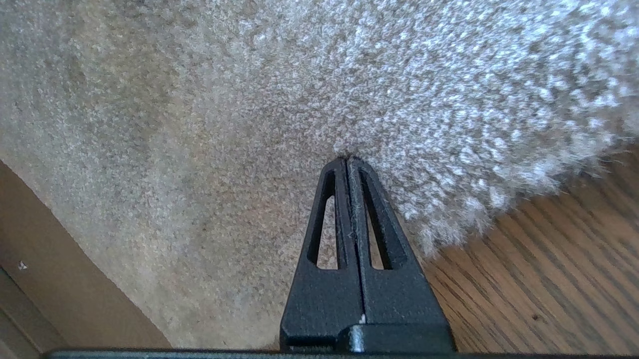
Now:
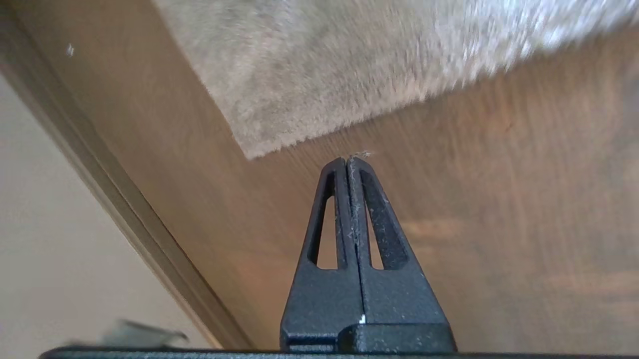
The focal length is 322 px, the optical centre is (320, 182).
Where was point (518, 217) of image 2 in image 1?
out of view
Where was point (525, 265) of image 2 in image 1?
out of view
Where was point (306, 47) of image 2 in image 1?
[190, 241]
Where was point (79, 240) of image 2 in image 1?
out of view
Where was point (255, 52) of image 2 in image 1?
[147, 251]
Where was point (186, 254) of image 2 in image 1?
out of view
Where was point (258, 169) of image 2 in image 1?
out of view
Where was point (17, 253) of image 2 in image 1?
out of view
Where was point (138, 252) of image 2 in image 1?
out of view
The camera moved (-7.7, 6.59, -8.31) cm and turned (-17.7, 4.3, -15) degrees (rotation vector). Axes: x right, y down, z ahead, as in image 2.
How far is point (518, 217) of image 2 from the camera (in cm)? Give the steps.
Same point in image 1: out of view, so can't triangulate
Depth: about 24.7 cm
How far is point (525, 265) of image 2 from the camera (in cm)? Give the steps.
Same point in image 1: out of view, so can't triangulate
Depth: about 26.6 cm
